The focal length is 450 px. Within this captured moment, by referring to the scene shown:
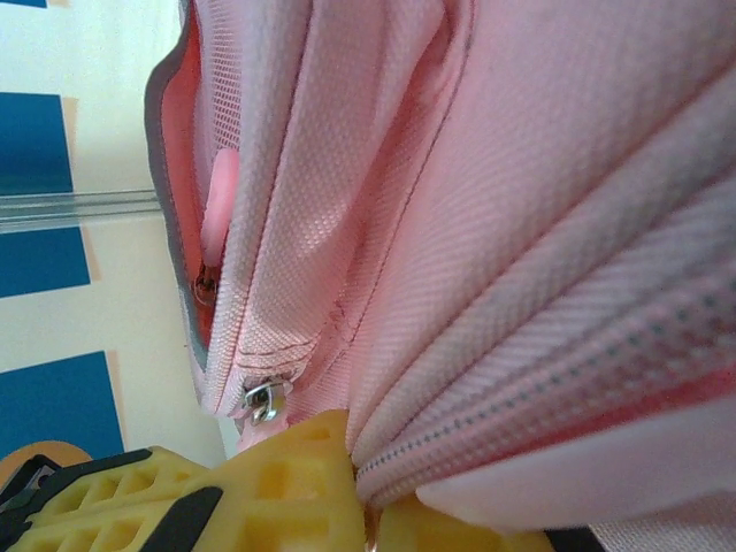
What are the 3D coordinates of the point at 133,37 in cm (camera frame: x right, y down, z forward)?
(-22.8, -23.5, 44.0)

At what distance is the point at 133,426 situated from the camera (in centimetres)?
68.3

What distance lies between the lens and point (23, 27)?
397 millimetres

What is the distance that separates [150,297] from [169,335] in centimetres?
7.1

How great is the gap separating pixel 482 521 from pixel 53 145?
681mm

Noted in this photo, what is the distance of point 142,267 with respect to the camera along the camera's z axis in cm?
74.8

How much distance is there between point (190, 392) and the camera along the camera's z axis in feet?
2.401

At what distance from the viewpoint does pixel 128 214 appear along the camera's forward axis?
75.6 cm

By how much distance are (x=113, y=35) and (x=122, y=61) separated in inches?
1.48

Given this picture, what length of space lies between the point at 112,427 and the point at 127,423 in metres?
0.020

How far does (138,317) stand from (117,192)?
209 mm

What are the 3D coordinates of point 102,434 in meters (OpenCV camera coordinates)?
(-0.389, 0.234, 0.662)

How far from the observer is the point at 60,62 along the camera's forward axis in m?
0.446

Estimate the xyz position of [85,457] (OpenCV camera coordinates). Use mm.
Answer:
(-402, 260, 643)

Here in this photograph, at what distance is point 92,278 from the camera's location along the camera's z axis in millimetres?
709

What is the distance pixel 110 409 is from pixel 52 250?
0.263m

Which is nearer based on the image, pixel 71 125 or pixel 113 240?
pixel 71 125

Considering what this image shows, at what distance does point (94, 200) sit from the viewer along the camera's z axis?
28.49 inches

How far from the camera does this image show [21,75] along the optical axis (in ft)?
1.476
